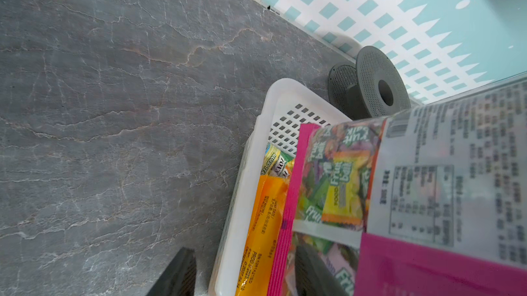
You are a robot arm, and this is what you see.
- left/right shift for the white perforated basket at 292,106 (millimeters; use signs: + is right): 59
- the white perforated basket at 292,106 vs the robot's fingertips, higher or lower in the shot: higher
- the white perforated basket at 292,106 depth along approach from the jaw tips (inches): 7.2
